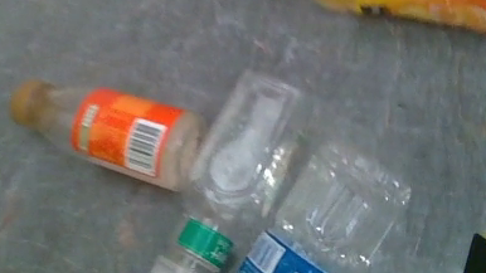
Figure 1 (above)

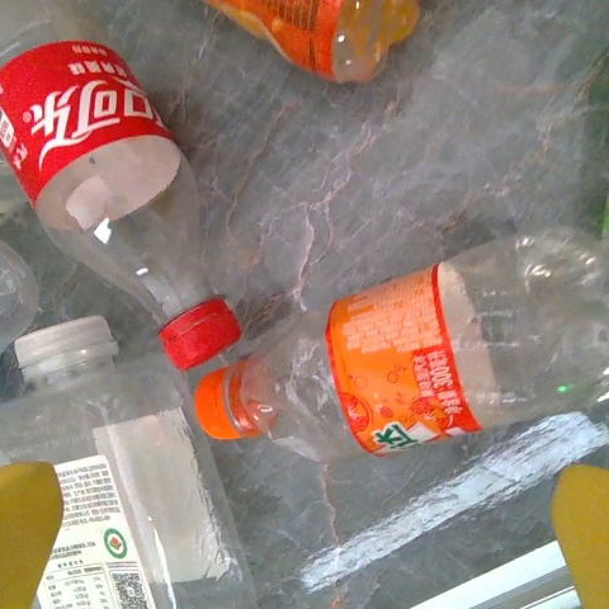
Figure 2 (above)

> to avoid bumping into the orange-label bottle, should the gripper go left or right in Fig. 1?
Right.
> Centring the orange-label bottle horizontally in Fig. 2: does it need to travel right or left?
Left.
